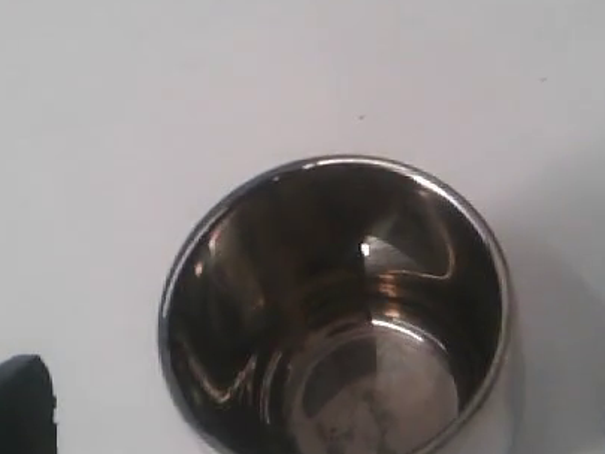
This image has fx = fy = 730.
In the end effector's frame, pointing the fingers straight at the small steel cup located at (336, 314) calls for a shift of 0.1 cm to the right and 2.4 cm down.
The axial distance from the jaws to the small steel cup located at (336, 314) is 7.5 cm.
